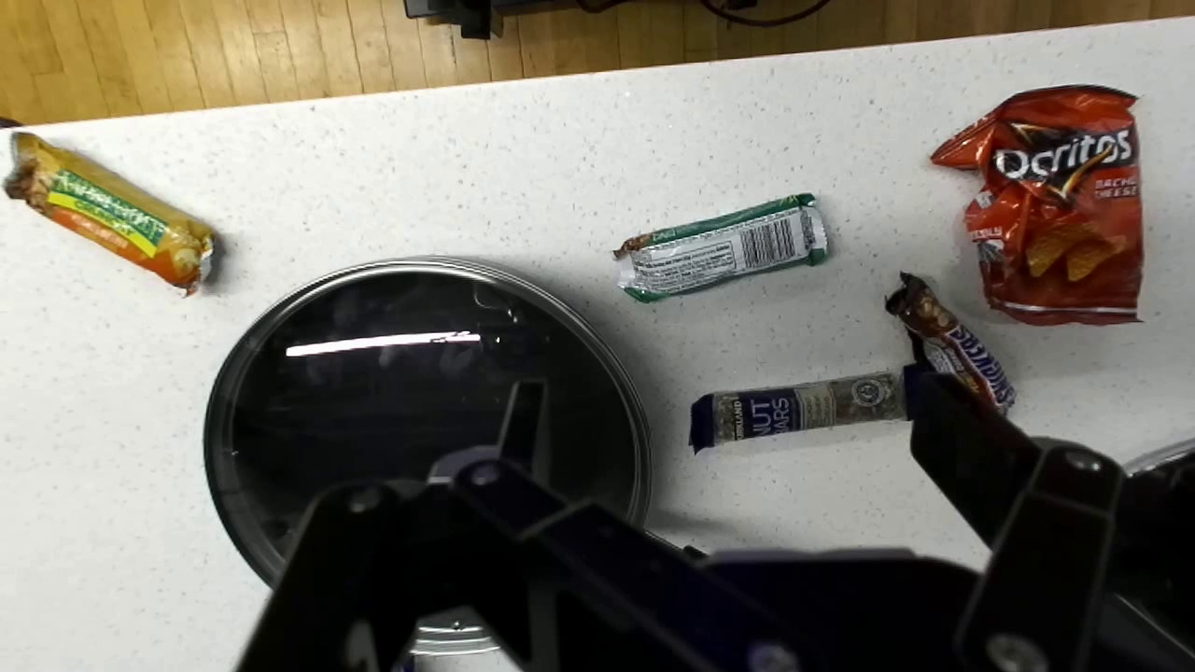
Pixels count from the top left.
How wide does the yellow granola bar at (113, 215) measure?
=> About 0.043 metres.
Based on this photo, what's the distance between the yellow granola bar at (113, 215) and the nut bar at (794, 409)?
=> About 0.445 metres.
